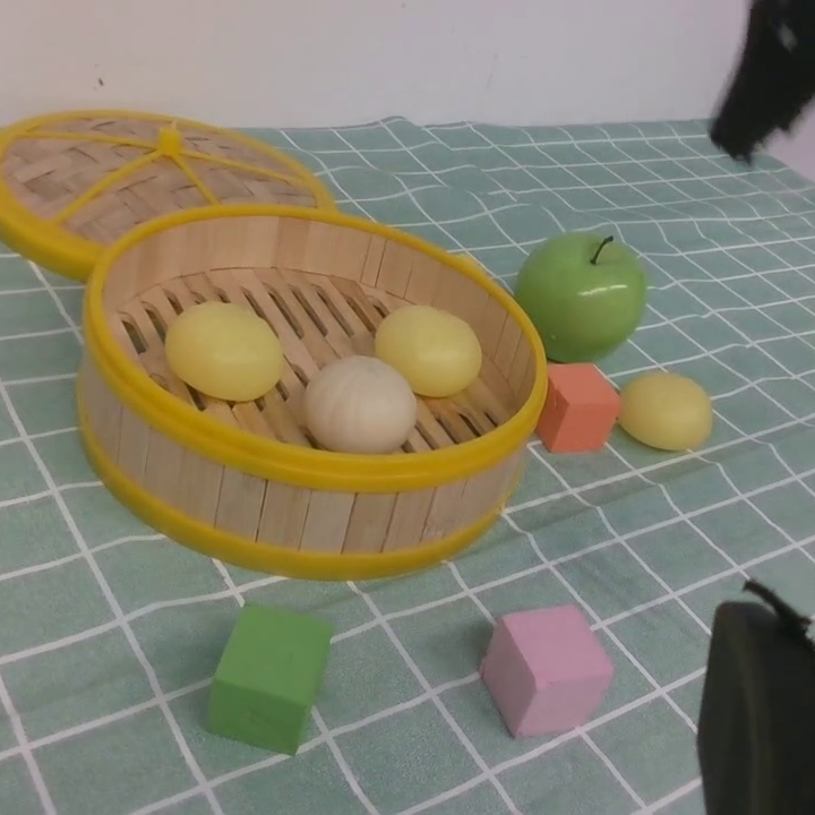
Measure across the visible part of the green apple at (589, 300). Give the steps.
True size ≈ 7.8 cm
Edges: (554, 237), (615, 348)
Apparent size = √((615 - 554)² + (348 - 237)²) = 127 px
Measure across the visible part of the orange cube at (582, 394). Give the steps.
True size ≈ 5.0 cm
Edges: (572, 452), (589, 363)
Apparent size = √((589 - 572)² + (452 - 363)²) = 91 px
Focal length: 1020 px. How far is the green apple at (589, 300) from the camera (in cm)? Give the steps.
Depth = focal length · true size / apparent size = 1020 · 7.8 / 127 = 62.6 cm
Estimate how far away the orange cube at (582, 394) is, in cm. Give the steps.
Depth = focal length · true size / apparent size = 1020 · 5.0 / 91 = 56.0 cm
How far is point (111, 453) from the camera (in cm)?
43.5
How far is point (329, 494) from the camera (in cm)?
40.8
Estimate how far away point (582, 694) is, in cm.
38.7
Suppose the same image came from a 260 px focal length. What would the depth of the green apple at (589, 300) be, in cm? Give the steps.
Depth = focal length · true size / apparent size = 260 · 7.8 / 127 = 16.0 cm
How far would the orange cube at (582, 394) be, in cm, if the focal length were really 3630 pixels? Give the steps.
Depth = focal length · true size / apparent size = 3630 · 5.0 / 91 = 199.5 cm
